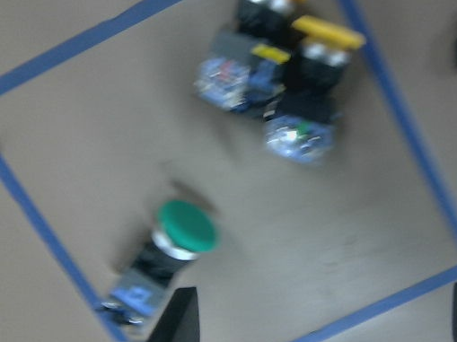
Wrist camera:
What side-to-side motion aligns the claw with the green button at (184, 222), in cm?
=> left 7.3
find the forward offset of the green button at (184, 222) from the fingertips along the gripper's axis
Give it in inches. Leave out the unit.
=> 3.1
